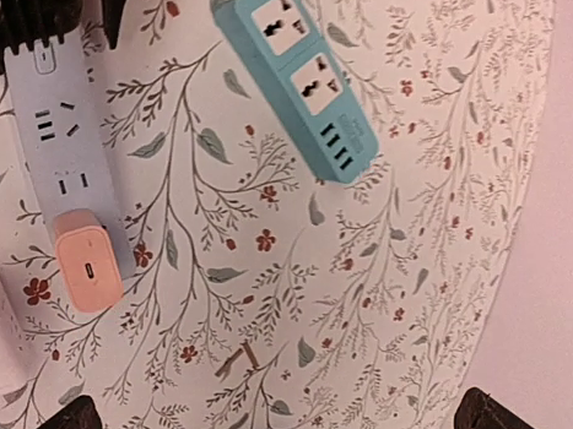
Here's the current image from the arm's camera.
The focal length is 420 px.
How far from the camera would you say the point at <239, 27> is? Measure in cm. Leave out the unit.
24.4
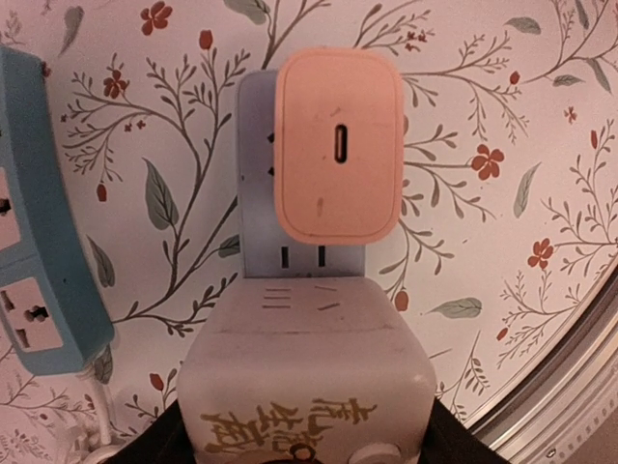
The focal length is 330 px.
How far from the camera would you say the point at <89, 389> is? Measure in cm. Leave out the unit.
14.8
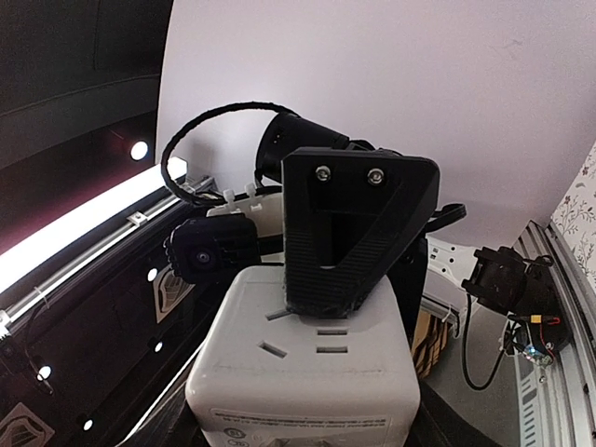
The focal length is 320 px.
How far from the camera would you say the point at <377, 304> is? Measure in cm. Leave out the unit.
9.0
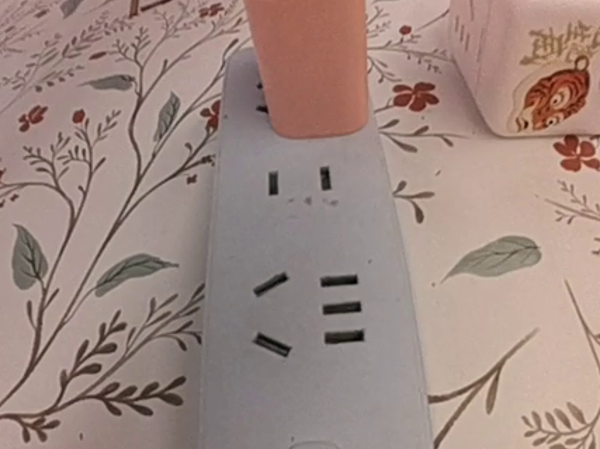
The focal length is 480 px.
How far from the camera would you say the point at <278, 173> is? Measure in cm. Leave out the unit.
11.8
